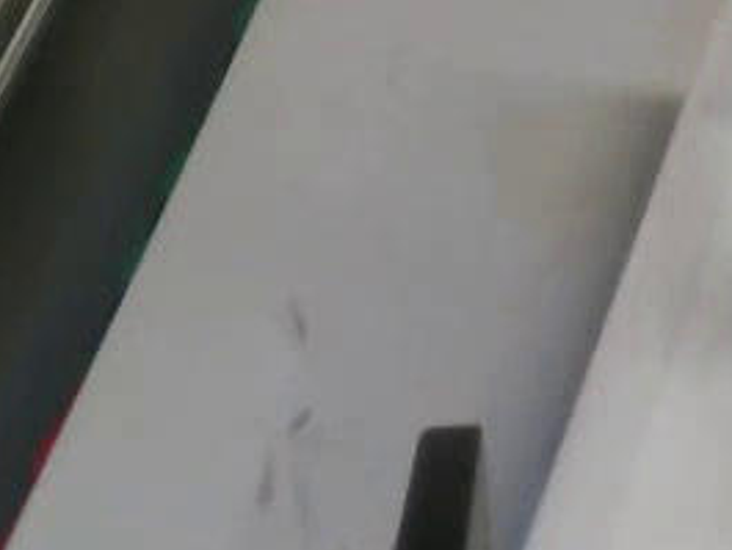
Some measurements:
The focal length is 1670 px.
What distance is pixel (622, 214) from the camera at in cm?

Its depth is about 54.9 centimeters.

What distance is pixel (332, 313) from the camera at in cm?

Its depth is about 55.5 centimeters.

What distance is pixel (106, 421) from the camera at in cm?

Its depth is about 55.4 centimeters.

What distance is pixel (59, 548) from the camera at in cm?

Its depth is about 53.7 centimeters.

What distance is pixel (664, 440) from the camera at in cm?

Its depth is about 50.7 centimeters.

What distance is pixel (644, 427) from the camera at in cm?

Its depth is about 50.5 centimeters.

